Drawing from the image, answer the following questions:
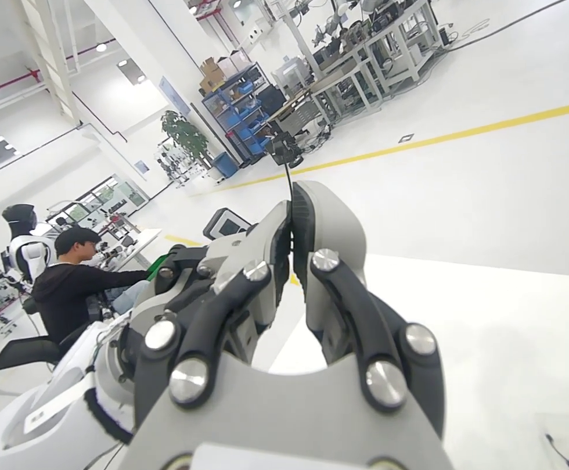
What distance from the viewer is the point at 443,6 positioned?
4.265 metres

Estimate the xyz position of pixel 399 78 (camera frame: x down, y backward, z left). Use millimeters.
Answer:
(-2103, -3134, -1542)

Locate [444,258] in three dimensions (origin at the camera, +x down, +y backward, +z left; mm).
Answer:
(103, -1249, -768)

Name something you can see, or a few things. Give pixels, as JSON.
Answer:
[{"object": "zip tie", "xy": [290, 182]}]

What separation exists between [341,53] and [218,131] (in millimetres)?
2735

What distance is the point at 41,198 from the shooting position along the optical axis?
5693 mm

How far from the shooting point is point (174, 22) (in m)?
4.339

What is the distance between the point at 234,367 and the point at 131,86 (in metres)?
8.447

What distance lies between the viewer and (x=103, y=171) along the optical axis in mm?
6275

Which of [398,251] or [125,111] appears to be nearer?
[398,251]

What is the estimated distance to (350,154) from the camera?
2793 mm

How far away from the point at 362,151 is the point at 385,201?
104.7 centimetres

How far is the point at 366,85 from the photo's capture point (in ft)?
11.389

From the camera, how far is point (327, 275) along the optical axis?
87 millimetres

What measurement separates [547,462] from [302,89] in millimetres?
4318

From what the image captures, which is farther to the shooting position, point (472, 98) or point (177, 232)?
point (177, 232)

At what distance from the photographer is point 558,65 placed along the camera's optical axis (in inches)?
66.60

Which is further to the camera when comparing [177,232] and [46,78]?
[46,78]
